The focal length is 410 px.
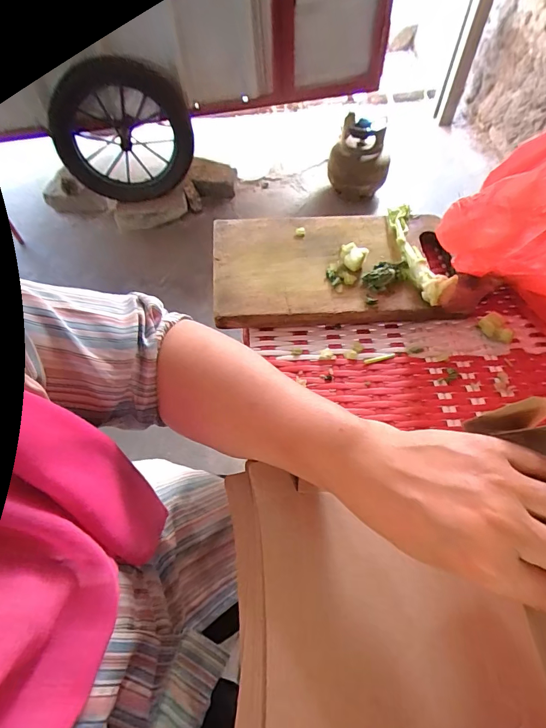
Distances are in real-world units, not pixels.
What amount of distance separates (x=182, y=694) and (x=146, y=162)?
1559 mm

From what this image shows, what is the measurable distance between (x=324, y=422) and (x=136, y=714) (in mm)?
239

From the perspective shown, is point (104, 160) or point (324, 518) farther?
point (104, 160)

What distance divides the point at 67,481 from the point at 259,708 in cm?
17.1

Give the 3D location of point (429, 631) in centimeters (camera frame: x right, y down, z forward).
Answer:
(9.8, 16.8, 25.6)

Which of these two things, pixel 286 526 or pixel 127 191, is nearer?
pixel 286 526

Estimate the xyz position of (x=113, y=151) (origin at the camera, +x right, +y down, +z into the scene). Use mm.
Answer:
(-554, -739, 1422)

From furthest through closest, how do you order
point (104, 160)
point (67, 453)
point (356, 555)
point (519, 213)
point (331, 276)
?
1. point (104, 160)
2. point (331, 276)
3. point (519, 213)
4. point (356, 555)
5. point (67, 453)

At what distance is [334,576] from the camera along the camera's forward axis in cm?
26.8

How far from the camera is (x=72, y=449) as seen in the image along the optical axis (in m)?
0.253

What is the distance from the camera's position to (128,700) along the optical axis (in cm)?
27.6

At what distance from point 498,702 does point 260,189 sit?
1771mm

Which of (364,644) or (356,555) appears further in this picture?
(356,555)

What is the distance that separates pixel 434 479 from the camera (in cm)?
21.7

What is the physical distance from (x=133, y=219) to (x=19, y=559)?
1.526 meters

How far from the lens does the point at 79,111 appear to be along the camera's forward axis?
4.257ft

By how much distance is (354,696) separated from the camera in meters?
0.236

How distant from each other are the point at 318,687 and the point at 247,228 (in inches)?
15.90

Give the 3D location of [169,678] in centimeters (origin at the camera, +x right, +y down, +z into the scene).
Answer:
(-9.1, 27.6, 35.8)

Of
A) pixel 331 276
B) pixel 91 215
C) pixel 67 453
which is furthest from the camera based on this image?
pixel 91 215

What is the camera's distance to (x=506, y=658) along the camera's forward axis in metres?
0.249

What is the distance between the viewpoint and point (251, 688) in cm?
23.8

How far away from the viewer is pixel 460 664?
248 mm
